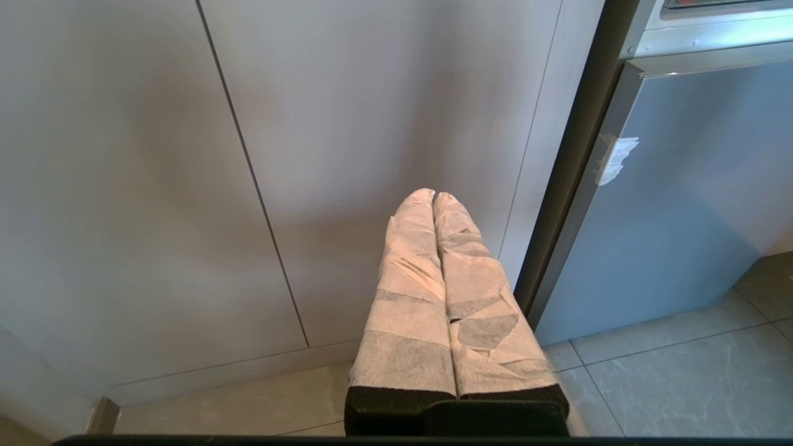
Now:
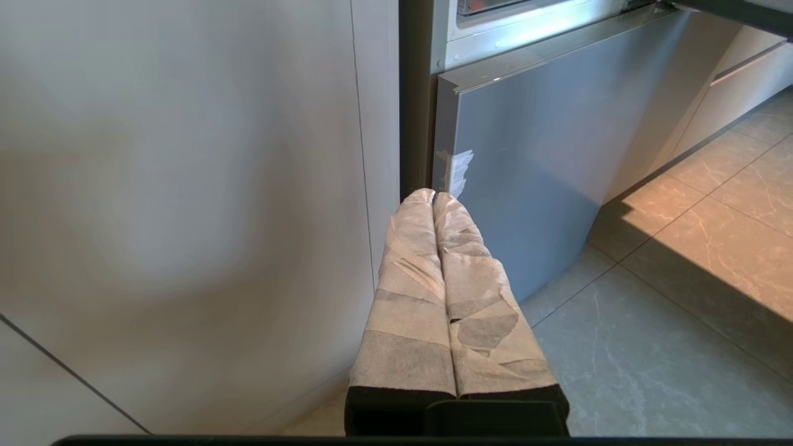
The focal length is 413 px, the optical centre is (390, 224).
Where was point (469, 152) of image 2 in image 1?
[635, 139]
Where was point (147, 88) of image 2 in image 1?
[396, 23]
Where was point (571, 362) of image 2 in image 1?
[679, 399]
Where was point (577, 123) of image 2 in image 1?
[765, 142]
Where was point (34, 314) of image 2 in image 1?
[270, 176]
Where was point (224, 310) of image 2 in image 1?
[381, 224]
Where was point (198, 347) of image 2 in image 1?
[352, 248]
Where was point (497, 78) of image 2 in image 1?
[690, 71]
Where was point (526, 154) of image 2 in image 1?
[694, 160]
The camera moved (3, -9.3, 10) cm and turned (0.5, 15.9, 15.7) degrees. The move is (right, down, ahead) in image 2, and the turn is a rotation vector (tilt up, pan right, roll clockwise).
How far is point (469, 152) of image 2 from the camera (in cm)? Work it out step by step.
In image 1: (635, 139)
Lens distortion: small
Without the rotation = (635, 139) rotated by (-0.5, -15.9, -15.7) degrees = (473, 109)
Shift in y = 109 - 152 = -43 px
Pixels from centre = 109 - 224 = -115 px
Depth = (focal length × move down - pixels from centre × move ahead) / shift = (413 × (-9.3) - (-115) × 10) / (-43) = (-3840.9 - (-1150)) / (-43) = -2690.9 / (-43) = 62.6 cm
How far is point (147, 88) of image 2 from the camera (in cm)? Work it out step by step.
In image 1: (396, 23)
Lens distortion: small
Without the rotation = (396, 23) rotated by (-0.5, -15.9, -15.7) degrees = (222, 39)
Shift in x = 222 - 147 = 75 px
Pixels from centre = 222 - 390 = -168 px
Depth = (focal length × move right - pixels from centre × move ahead) / shift = (413 × 3 - (-168) × 10) / 75 = (1239 - (-1680)) / 75 = 2919 / 75 = 38.9 cm
